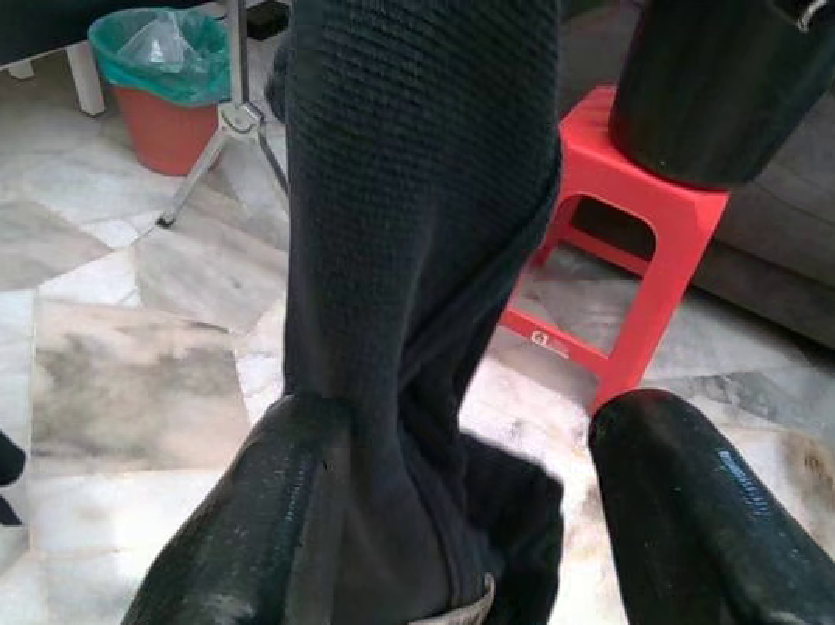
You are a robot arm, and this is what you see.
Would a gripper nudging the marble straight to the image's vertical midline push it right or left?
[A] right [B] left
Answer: A
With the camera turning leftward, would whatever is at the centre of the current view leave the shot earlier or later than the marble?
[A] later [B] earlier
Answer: B
